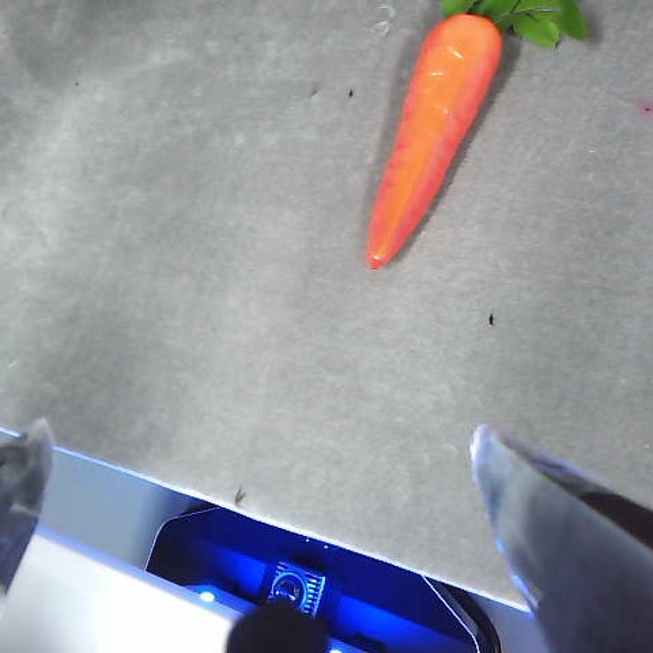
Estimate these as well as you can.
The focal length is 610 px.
Estimate how far from the lens the carrot seen at (434, 129) is. Measure in millimeters. Return JSON.
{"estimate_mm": 318}

To get my fingers lined up with the carrot seen at (434, 129), which way and how far do I move sideways in millimeters? Return JSON. Positive means left.
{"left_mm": -87}

How far is the carrot seen at (434, 129) displaced vertically from the end effector's aim, in the end effector frame in millimeters? Return JSON. Use signs: + is down.
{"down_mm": -51}

